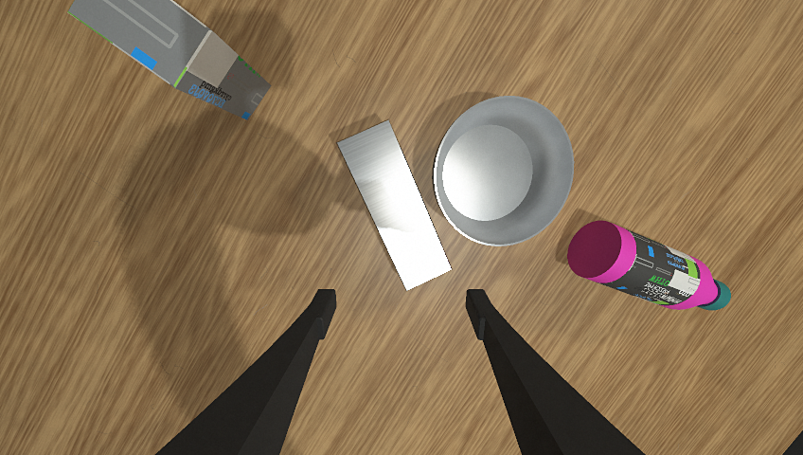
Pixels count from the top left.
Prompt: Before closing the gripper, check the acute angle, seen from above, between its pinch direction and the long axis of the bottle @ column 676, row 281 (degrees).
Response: 21 degrees.

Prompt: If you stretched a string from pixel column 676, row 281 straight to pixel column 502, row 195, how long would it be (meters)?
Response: 0.155 m.

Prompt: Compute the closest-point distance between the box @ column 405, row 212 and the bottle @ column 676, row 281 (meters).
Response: 0.117 m.

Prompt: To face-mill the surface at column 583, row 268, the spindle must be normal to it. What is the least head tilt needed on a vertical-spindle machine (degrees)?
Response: 90 degrees.

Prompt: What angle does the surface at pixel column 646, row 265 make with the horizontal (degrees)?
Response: 5 degrees.

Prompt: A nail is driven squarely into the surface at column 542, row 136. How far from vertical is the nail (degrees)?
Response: 61 degrees.

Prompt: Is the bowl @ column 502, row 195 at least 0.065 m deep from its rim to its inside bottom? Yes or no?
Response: No.

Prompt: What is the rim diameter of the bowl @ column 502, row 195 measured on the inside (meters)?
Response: 0.106 m.

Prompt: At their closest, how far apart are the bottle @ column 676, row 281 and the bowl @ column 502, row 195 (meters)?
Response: 0.052 m.

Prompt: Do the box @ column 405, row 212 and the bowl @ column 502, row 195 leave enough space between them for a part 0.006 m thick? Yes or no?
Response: Yes.

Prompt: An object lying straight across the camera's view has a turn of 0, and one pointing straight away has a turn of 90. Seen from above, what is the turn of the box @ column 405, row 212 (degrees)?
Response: 66 degrees.

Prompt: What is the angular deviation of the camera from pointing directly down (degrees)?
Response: 13 degrees.

